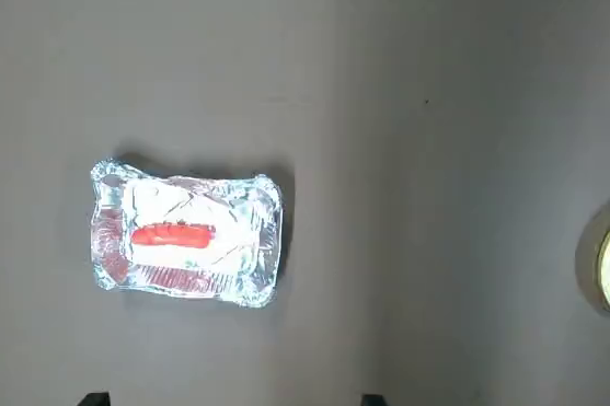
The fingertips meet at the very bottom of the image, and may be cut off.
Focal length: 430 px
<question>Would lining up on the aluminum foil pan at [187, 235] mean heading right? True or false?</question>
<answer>false</answer>
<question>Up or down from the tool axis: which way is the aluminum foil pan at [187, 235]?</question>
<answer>up</answer>
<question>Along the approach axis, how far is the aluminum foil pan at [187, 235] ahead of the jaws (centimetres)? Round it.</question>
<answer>37</answer>
